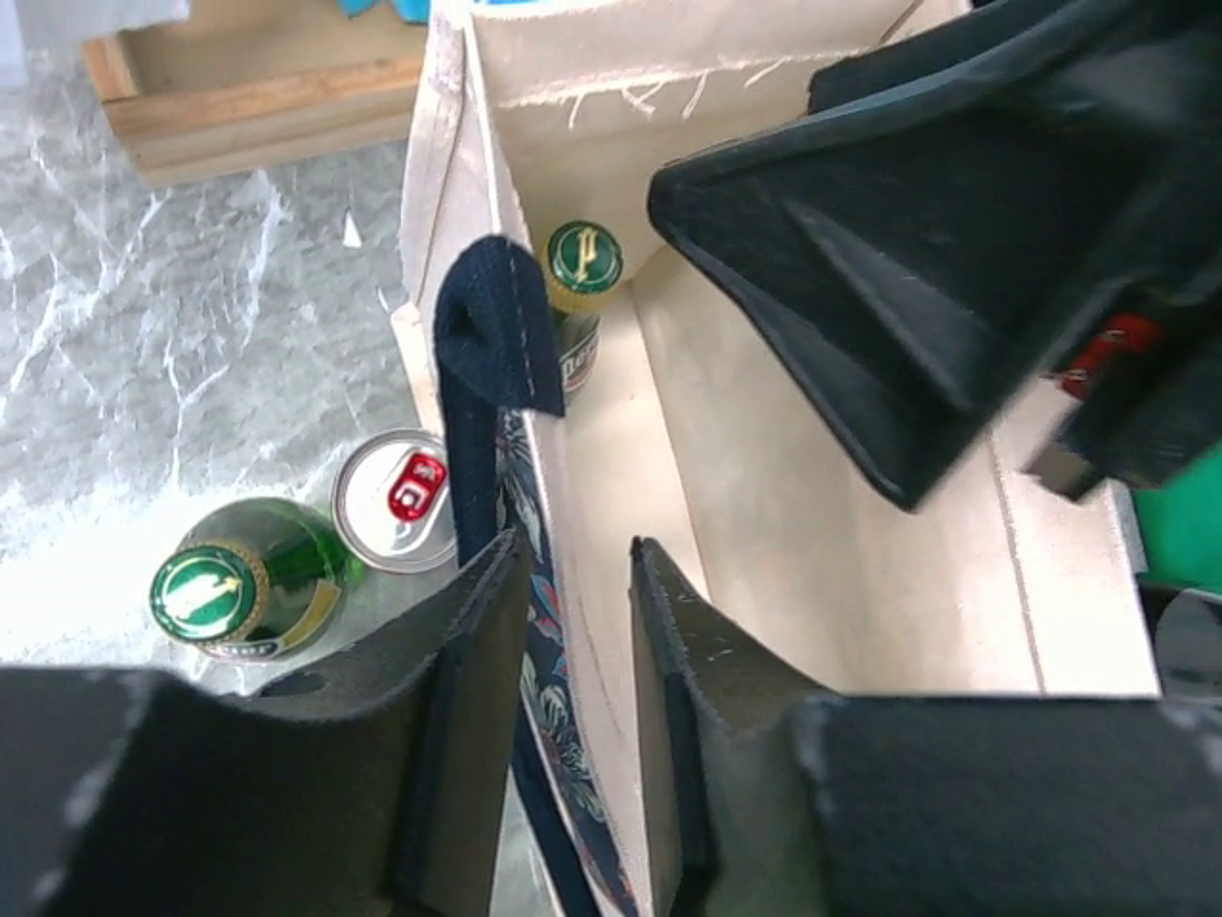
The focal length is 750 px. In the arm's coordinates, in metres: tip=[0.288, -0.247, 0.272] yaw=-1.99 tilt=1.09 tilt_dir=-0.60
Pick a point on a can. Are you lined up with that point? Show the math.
Can: pixel (392, 511)
Where the gripper would land, going straight down: (565, 554)
Error right in the picture ≈ -0.032 m
Error up in the picture ≈ 0.020 m
Picture right, in the arm's axes = (cos(yaw), sin(yaw)) = (cos(-1.99), sin(-1.99)) = (-0.407, -0.913)
Picture up, in the arm's axes = (-sin(yaw), cos(yaw)) = (0.913, -0.407)
Move = error right × picture right + error up × picture up = -0.032 × (-0.407, -0.913) + 0.020 × (0.913, -0.407) = (0.031, 0.021) m
Target = tip + move = (0.288, -0.247) + (0.031, 0.021) = (0.319, -0.226) m
Distance to move = √(0.031² + 0.021²) = 0.037 m
Lined up (within 0.02 m)? 0.037 ≥ 0.02, so no
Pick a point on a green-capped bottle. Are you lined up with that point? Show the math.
Green-capped bottle: pixel (252, 583)
Where the gripper would land, going straight down: (565, 554)
Error right in the picture ≈ -0.068 m
Error up in the picture ≈ -0.006 m
Picture right, in the arm's axes = (cos(yaw), sin(yaw)) = (cos(-1.99), sin(-1.99)) = (-0.407, -0.913)
Picture up, in the arm's axes = (-sin(yaw), cos(yaw)) = (0.913, -0.407)
Move = error right × picture right + error up × picture up = -0.068 × (-0.407, -0.913) + (-0.006) × (0.913, -0.407) = (0.022, 0.065) m
Target = tip + move = (0.288, -0.247) + (0.022, 0.065) = (0.310, -0.182) m
Distance to move = √(0.022² + 0.065²) = 0.069 m
Lined up (within 0.02 m)? 0.069 ≥ 0.02, so no
